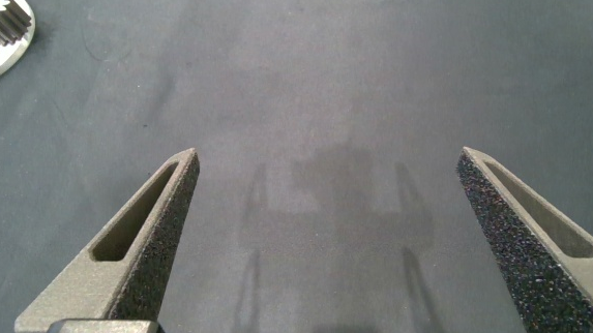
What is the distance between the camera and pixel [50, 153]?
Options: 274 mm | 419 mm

274 mm

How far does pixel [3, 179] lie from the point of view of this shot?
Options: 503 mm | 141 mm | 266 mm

266 mm

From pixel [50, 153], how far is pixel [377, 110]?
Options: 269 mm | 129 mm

269 mm

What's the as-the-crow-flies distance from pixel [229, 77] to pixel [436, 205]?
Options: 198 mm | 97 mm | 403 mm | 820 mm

198 mm

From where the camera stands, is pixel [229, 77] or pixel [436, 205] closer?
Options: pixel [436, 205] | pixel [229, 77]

pixel [436, 205]

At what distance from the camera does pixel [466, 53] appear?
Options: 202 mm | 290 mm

290 mm

